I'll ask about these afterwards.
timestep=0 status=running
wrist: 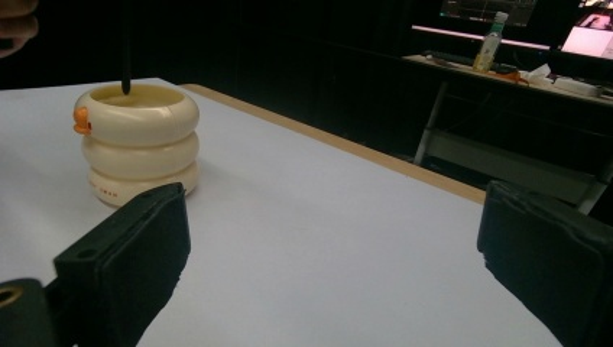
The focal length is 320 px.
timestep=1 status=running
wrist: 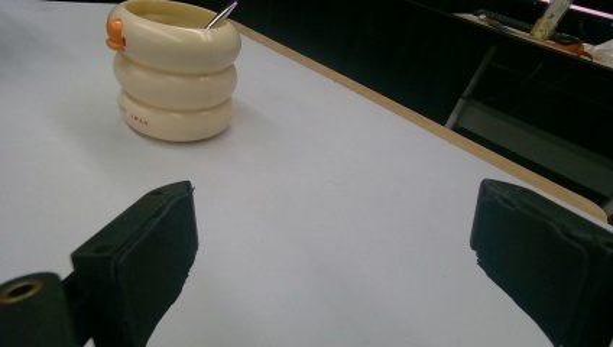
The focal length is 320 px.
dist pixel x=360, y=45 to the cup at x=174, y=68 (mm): 1672
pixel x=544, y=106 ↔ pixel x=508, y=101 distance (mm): 153
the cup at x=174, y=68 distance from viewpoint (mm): 240
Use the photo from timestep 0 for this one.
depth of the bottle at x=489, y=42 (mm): 1186
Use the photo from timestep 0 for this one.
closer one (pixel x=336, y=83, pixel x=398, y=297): pixel x=398, y=297
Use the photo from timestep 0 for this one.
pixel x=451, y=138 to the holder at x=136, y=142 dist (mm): 1740
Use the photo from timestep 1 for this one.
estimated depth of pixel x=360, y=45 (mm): 1736
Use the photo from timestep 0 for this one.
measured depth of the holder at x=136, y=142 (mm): 264
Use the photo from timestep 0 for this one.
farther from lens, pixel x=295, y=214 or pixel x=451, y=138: pixel x=451, y=138
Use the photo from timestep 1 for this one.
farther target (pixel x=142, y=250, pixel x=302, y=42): pixel x=302, y=42
